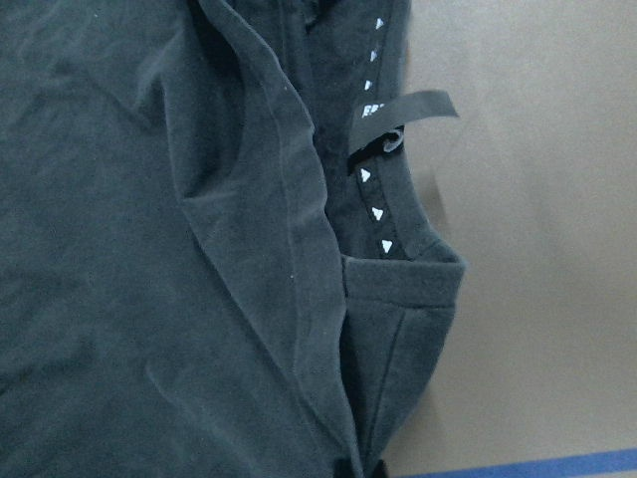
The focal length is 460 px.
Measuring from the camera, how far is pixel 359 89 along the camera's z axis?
24.4cm

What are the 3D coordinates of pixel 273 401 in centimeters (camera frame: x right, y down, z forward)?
(-2.3, 8.1, 22.6)

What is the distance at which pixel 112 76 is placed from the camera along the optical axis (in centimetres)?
29.7

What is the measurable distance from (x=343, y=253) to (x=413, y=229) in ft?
0.12

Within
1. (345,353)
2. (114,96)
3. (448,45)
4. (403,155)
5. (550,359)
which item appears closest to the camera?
(345,353)

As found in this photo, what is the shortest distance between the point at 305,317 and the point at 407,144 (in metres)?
0.12

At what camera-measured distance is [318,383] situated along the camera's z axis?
173 millimetres

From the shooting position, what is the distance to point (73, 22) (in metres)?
0.31

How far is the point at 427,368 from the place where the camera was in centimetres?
17.2

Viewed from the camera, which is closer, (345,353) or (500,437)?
(345,353)

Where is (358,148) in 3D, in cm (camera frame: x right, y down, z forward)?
(1.8, -4.2, 21.6)

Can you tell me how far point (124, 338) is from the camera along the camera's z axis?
0.27 m

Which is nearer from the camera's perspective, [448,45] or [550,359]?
[550,359]

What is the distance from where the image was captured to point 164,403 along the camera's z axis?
0.850 ft

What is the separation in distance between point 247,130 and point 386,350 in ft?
0.51

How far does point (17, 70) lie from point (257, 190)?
209mm

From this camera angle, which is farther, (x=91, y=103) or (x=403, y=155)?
(x=91, y=103)

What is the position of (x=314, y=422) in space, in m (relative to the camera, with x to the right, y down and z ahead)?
(-0.002, 0.074, 0.184)

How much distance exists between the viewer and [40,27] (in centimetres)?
31.8

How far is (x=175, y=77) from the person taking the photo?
26.6 cm

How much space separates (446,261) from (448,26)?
14.7 centimetres

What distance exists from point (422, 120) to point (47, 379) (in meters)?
0.26

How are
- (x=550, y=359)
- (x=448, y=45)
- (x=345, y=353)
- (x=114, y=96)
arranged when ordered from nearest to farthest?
(x=345, y=353), (x=550, y=359), (x=448, y=45), (x=114, y=96)
